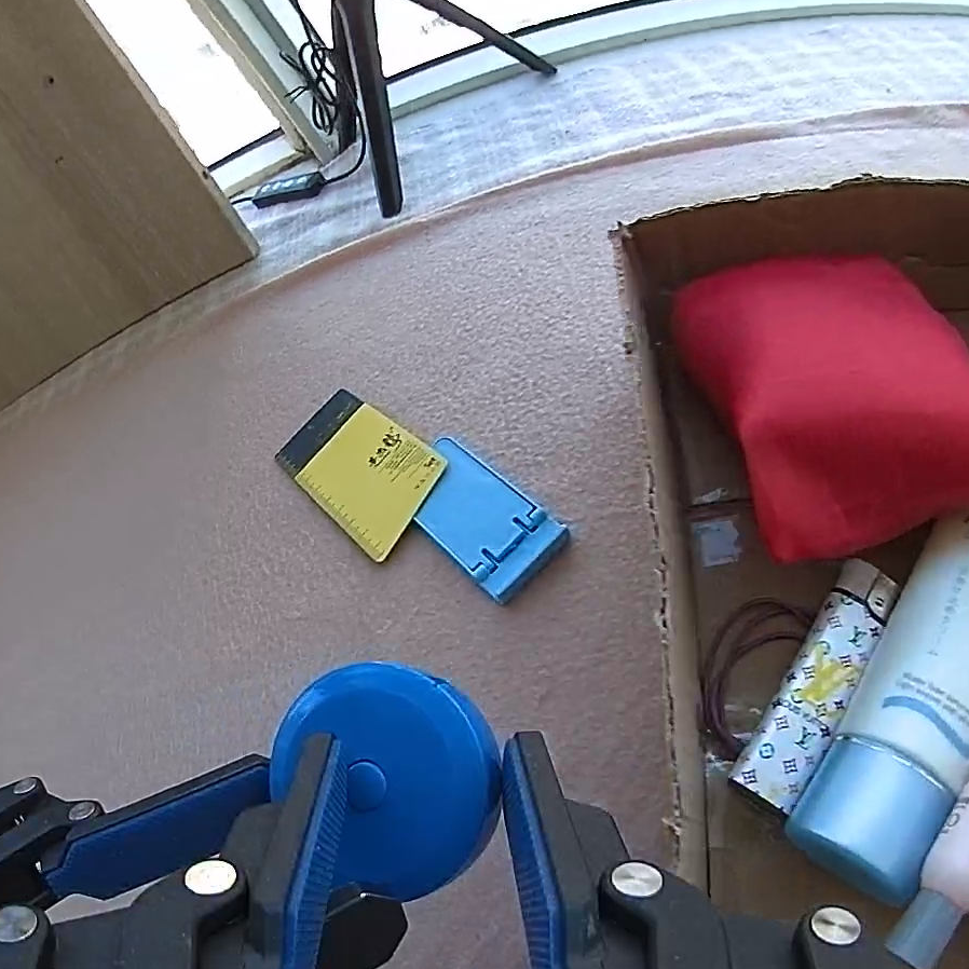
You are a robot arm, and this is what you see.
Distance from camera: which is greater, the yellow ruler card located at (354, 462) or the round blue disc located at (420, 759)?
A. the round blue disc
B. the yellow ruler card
B
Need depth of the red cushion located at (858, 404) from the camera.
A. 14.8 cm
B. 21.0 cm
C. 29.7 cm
A
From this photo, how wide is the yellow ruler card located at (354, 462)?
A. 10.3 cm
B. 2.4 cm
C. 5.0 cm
C
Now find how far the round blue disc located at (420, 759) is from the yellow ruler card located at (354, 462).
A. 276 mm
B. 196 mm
B
